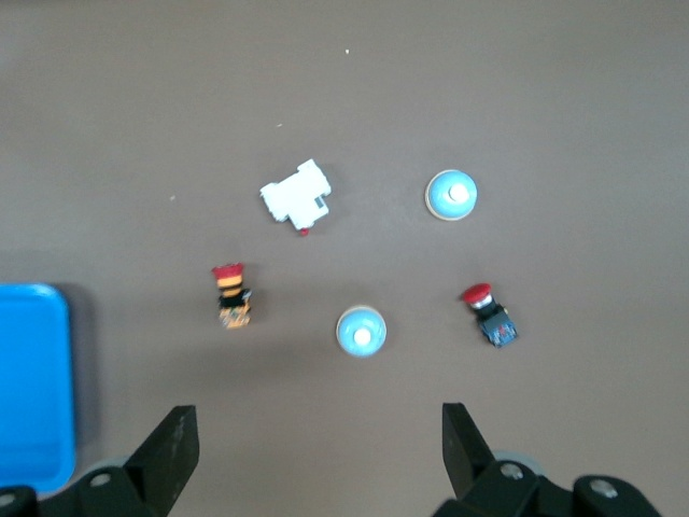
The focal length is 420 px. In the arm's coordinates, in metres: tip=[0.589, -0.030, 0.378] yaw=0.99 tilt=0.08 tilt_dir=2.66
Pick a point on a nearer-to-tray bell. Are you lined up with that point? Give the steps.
Nearer-to-tray bell: pixel (361, 331)
Where the gripper would land: (338, 296)
Error right in the image ≈ 0.028 m
Error up in the image ≈ -0.040 m
Image right, in the arm's axes = (cos(yaw), sin(yaw)) = (cos(0.99), sin(0.99)) = (0.549, 0.836)
Image up, in the arm's axes = (-sin(yaw), cos(yaw)) = (-0.836, 0.549)
Move = error right × image right + error up × image up = 0.028 × (0.549, 0.836) + (-0.040) × (-0.836, 0.549) = (0.049, 0.001) m
Goal = tip + move = (0.589, -0.030) + (0.049, 0.001) = (0.638, -0.029) m
Distance to move = √(0.049² + 0.001²) = 0.049 m
Lined up (within 0.02 m)? 0.049 ≥ 0.02, so no
